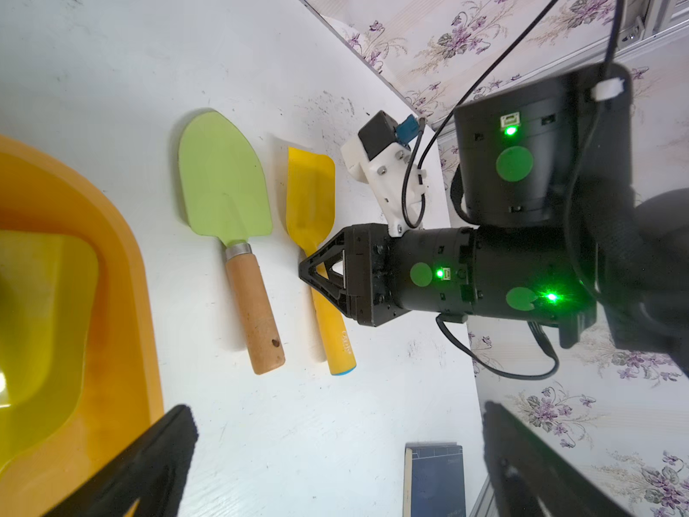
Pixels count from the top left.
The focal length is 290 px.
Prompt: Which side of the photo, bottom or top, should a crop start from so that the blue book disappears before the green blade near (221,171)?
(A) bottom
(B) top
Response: (A) bottom

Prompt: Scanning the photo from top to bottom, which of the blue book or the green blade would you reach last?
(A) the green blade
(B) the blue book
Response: (B) the blue book

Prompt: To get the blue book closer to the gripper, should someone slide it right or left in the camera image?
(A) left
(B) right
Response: (A) left

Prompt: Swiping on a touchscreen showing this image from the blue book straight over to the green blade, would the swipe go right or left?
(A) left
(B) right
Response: (A) left

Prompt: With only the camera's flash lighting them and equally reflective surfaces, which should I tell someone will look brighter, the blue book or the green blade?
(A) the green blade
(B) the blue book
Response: (A) the green blade

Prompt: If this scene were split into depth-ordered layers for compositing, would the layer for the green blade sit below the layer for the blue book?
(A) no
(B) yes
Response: (A) no

